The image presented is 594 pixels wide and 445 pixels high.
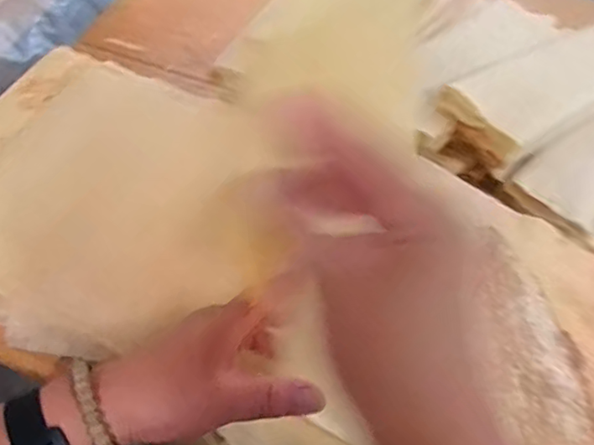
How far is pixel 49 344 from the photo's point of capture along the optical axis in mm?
460

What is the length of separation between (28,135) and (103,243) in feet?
0.512

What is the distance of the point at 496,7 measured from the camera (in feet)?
2.468

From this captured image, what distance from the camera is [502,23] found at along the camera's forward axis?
73.9cm

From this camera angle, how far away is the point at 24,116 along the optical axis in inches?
23.60

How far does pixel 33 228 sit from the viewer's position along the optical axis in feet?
1.666

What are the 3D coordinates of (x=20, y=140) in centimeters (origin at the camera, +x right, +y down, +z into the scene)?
(-28.6, -8.3, 56.7)

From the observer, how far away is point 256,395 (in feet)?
1.034

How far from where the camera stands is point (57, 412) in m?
0.303

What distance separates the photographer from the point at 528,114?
23.53 inches

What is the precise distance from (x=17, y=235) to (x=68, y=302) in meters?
0.084

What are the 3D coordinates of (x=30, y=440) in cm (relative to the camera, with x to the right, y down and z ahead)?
(-14.8, 12.1, 29.5)

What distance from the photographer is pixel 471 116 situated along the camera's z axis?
0.602 metres

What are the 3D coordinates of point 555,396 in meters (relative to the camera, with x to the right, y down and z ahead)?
(0.198, 0.139, 0.474)

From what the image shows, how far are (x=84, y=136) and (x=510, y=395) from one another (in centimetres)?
44.9
